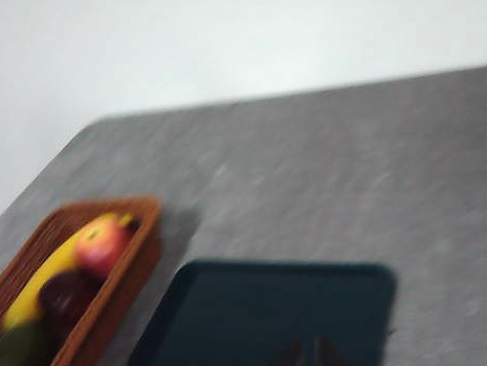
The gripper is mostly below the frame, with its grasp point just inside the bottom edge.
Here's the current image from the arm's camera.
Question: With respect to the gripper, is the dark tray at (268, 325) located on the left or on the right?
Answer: left

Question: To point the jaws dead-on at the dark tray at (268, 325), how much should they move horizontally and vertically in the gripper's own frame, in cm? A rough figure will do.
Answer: 4 to the left and 18 down

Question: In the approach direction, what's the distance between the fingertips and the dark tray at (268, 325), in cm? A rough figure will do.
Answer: 31

